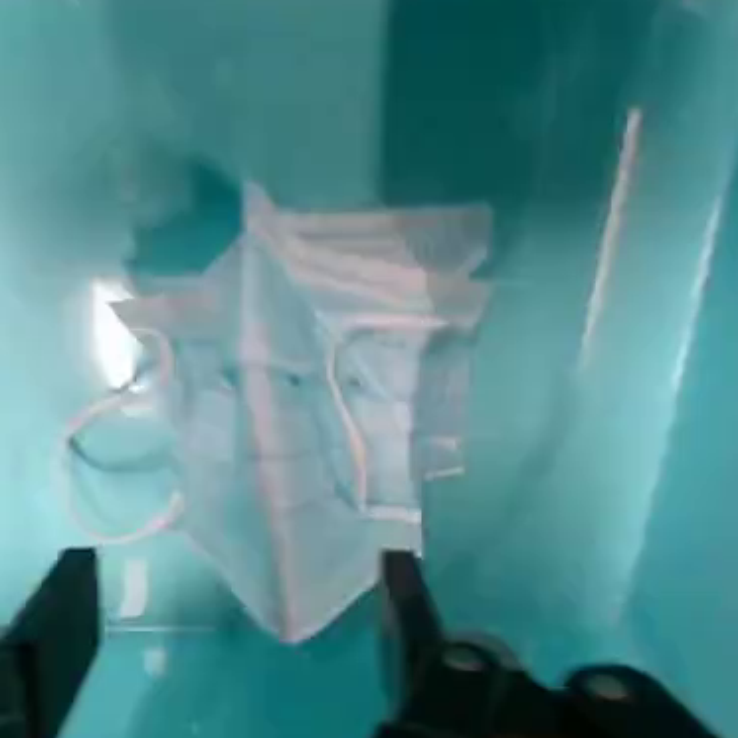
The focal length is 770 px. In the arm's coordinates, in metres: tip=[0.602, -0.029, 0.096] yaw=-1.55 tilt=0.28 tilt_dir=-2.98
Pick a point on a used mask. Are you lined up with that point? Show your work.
Used mask: at (301, 442)
Spot straight below the gripper: (246, 436)
Error right in the picture ≈ 0.015 m
Error up in the picture ≈ -0.004 m
Picture right, in the arm's axes = (cos(yaw), sin(yaw)) = (cos(-1.55), sin(-1.55)) = (0.021, -1.000)
Picture up, in the arm's axes = (-sin(yaw), cos(yaw)) = (1.000, 0.021)
Move = error right × picture right + error up × picture up = 0.015 × (0.021, -1.000) + (-0.004) × (1.000, 0.021) = (-0.004, -0.015) m
Target = tip + move = (0.602, -0.029) + (-0.004, -0.015) = (0.598, -0.044) m
Length of the move = √((-0.004)² + (-0.015)²) = 0.016 m
Lined up (within 0.02 m)? 0.016 < 0.02, so yes
